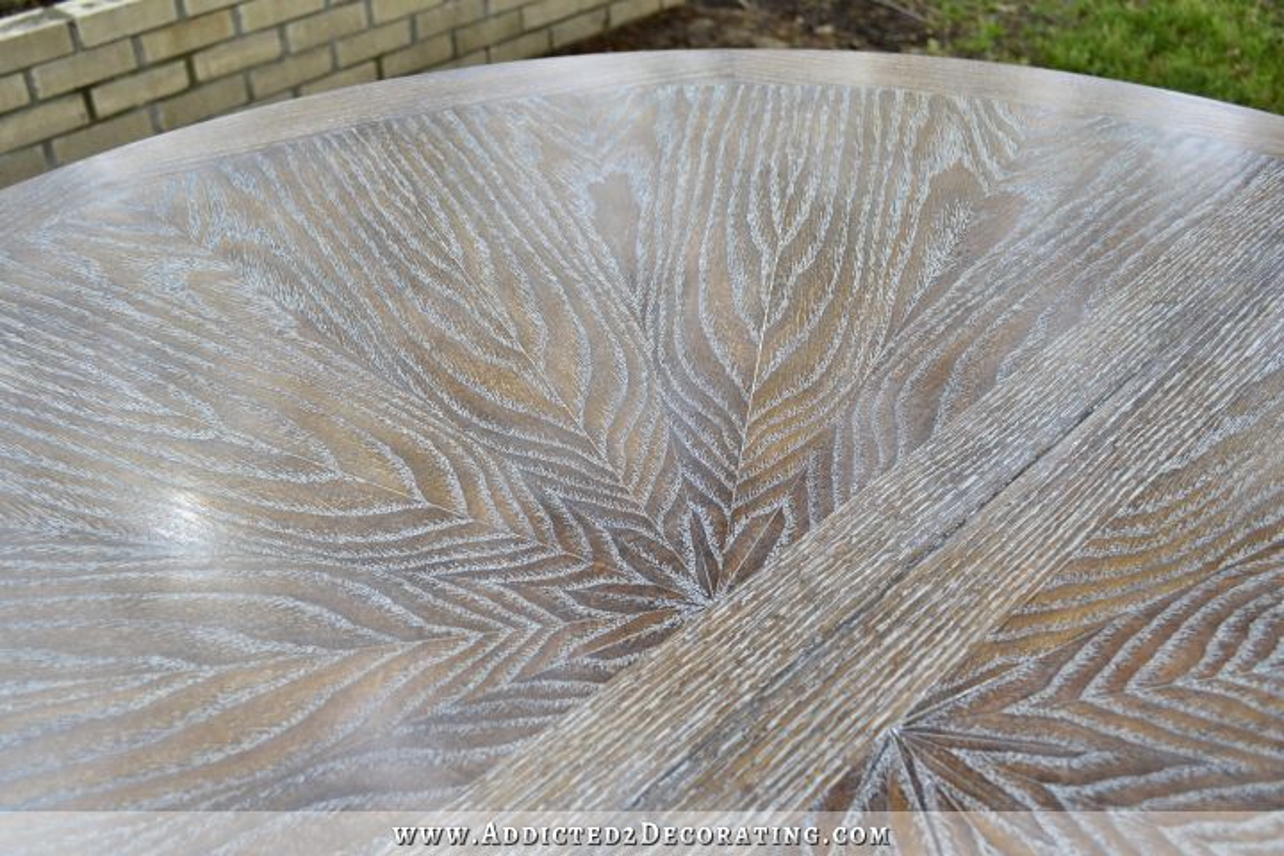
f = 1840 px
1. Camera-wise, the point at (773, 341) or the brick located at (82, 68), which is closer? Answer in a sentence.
From the camera's viewpoint, the closer of the point at (773, 341) and the brick located at (82, 68) is the point at (773, 341).
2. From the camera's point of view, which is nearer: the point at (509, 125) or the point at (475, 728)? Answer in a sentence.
Between the point at (509, 125) and the point at (475, 728), the one more in the foreground is the point at (475, 728).
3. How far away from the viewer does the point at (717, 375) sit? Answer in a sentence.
From where the picture was taken, the point at (717, 375) is about 6.7 feet away.
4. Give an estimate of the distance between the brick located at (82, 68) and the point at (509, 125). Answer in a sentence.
The distance from the brick located at (82, 68) to the point at (509, 125) is 3.7 feet.
